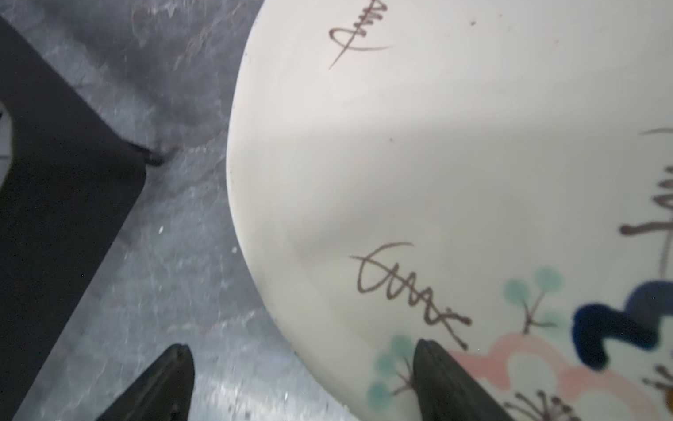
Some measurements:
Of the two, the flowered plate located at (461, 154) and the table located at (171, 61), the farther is the table.
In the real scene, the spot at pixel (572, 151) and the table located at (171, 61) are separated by 19 centimetres, point to point.
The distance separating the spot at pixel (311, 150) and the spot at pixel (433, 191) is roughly 5 centimetres.
